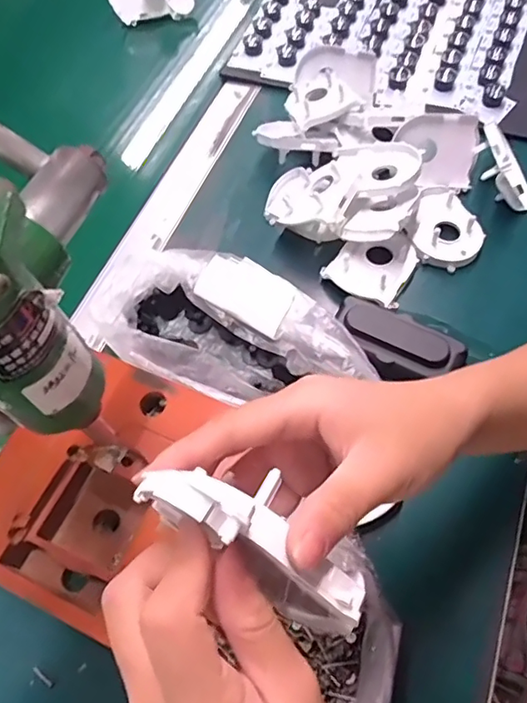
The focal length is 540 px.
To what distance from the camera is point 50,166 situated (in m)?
0.243

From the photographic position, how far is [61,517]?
34.9cm

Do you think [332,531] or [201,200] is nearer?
[332,531]

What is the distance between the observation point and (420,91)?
1.883ft

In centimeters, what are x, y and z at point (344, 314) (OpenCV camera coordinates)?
(6.6, -3.0, 43.9)

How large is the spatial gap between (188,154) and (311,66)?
0.511 feet

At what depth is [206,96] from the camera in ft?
2.001

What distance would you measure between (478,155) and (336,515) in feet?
1.401

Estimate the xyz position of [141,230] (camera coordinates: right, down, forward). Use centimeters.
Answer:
(-11.7, -11.7, 52.4)

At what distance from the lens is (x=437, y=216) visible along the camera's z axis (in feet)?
1.609

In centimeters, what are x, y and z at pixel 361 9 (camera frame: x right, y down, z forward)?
(11.7, -40.6, 63.7)

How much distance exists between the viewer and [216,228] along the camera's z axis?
51.9 cm

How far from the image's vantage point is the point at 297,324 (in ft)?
1.372

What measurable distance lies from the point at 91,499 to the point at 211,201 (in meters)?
0.306

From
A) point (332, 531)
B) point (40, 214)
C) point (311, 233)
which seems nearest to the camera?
point (332, 531)

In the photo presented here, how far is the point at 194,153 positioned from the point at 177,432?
1.130 ft

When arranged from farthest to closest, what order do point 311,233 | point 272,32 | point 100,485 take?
point 272,32, point 311,233, point 100,485

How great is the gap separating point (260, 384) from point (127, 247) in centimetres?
20.0

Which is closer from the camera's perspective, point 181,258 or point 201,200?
point 181,258

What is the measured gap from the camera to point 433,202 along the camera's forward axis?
49.8 cm

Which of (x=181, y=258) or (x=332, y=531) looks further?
(x=181, y=258)

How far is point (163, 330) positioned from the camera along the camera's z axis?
0.469 meters

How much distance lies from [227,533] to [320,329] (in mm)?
260
